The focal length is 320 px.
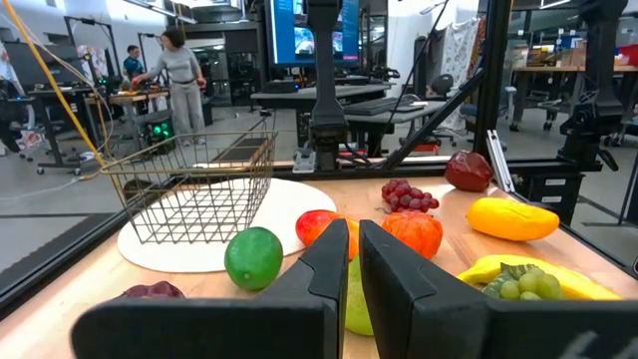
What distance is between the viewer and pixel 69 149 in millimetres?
4217

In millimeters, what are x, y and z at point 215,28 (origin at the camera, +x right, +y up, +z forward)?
(-1724, 2513, 5233)

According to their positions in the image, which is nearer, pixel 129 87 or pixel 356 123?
pixel 356 123

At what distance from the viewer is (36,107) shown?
11.823ft

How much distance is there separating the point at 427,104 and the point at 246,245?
136.2 centimetres

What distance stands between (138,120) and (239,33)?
7.003 feet

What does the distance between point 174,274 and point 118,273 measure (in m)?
0.080

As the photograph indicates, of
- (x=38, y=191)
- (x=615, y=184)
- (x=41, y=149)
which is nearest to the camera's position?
(x=615, y=184)

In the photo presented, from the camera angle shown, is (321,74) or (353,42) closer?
(321,74)

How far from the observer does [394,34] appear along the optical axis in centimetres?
525.9

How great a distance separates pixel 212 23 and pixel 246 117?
1.612 metres

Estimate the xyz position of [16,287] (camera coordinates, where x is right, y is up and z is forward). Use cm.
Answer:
(-35.8, -12.3, 37.5)

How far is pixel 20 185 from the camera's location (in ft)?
11.462

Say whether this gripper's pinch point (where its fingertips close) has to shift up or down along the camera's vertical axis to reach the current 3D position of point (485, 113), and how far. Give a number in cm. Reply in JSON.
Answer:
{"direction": "up", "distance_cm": 17.3}

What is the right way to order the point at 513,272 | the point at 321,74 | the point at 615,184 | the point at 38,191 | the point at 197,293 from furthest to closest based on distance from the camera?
the point at 38,191
the point at 615,184
the point at 321,74
the point at 197,293
the point at 513,272

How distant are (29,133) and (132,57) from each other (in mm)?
1664

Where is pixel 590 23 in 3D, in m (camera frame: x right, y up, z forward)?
(0.594, 0.351, 0.705)

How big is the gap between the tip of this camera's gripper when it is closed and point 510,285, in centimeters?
26.9

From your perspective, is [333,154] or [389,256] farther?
[333,154]

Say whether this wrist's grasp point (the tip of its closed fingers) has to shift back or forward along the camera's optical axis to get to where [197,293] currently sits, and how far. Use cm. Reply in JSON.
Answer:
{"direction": "forward", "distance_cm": 27.1}

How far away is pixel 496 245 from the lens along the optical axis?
45.6cm

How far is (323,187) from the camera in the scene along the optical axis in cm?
71.3

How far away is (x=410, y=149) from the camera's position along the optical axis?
0.739 m

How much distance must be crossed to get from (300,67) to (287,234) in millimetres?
1123

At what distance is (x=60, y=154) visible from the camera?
3795 millimetres

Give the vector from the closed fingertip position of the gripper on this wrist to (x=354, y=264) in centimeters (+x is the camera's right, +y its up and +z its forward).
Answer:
(2.2, -6.1, 20.6)

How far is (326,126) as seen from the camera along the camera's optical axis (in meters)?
0.730
